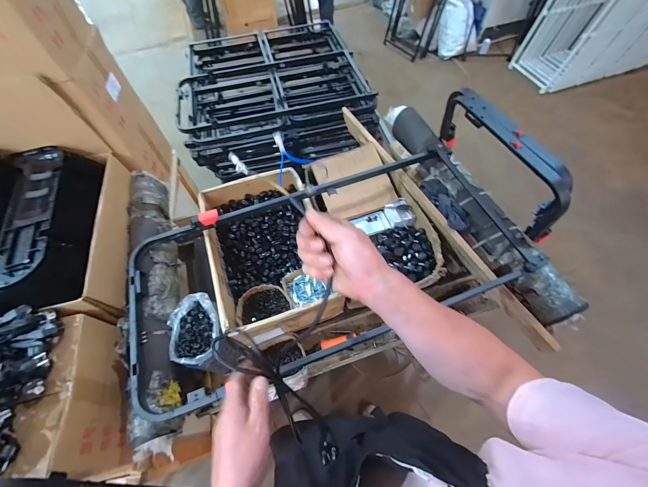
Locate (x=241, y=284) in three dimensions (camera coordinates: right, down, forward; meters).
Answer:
(-0.275, 0.138, 0.918)

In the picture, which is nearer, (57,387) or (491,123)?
(57,387)

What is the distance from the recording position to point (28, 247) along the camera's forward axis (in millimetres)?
691

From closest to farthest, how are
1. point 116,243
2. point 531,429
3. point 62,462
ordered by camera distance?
1. point 531,429
2. point 62,462
3. point 116,243

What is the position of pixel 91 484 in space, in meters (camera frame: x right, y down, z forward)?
(-0.493, 0.510, 0.586)

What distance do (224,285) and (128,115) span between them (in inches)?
28.43

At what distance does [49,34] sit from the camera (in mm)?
687

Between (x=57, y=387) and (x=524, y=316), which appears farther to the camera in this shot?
(x=524, y=316)

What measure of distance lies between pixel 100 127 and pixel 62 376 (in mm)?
712

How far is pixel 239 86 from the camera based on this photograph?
1.848 metres

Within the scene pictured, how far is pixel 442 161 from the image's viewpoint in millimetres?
945

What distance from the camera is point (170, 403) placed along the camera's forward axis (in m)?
0.654

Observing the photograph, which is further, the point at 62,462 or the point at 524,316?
the point at 524,316

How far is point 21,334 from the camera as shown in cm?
60.4

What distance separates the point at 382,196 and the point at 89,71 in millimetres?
985

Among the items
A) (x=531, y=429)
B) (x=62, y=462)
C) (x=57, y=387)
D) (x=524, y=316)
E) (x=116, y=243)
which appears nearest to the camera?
(x=531, y=429)

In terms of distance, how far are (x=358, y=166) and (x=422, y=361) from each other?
76.4 cm

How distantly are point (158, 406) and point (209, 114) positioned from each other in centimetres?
168.2

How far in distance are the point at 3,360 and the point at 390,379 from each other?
1305 mm

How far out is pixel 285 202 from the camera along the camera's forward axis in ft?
3.322

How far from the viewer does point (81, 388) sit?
62.1 cm

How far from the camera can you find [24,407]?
590 mm

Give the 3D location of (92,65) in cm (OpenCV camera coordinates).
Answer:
(-70.4, -54.0, 83.8)
